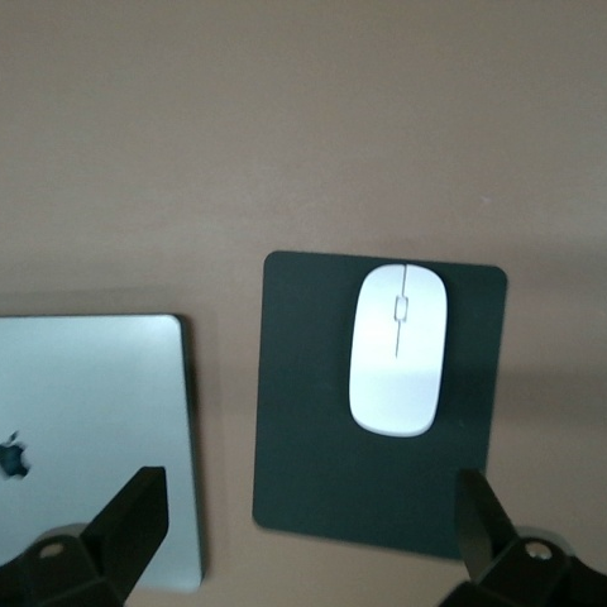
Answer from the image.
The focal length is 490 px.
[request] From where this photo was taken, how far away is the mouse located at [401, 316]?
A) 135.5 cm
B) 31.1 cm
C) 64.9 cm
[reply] B
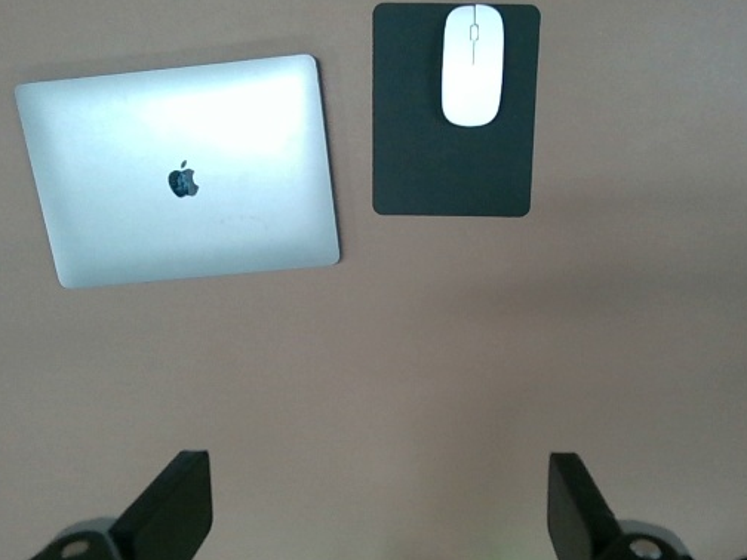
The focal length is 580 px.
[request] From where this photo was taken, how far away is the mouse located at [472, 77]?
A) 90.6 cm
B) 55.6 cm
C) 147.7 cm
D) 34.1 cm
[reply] B
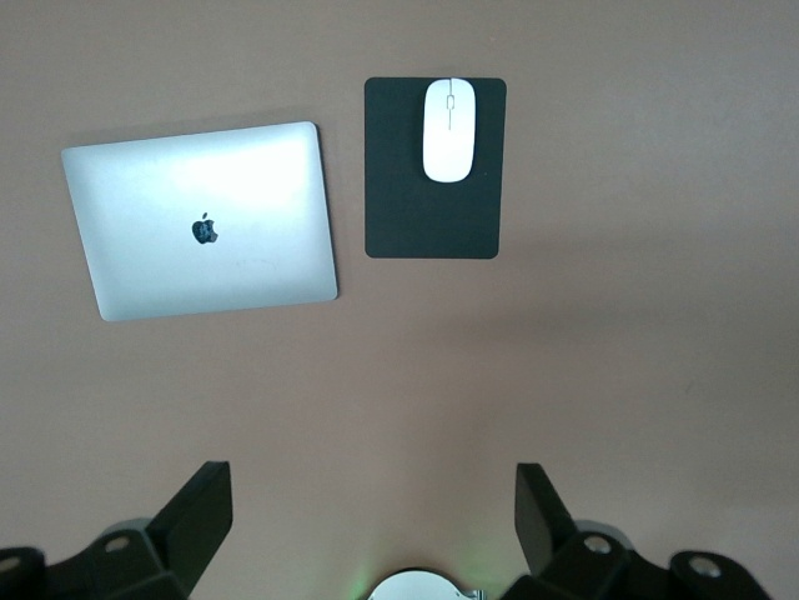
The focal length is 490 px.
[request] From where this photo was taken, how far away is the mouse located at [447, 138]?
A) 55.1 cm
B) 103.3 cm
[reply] A
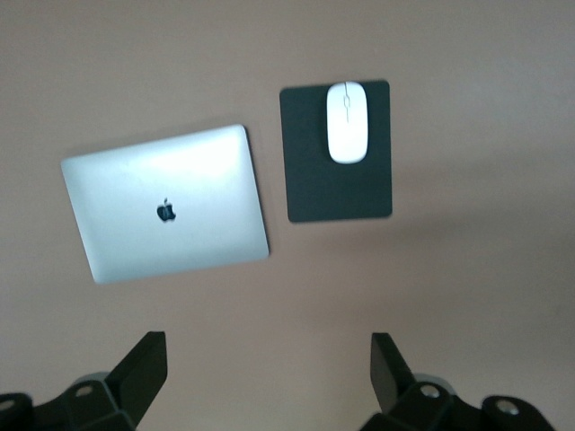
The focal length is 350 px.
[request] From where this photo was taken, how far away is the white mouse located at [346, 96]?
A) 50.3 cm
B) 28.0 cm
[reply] A
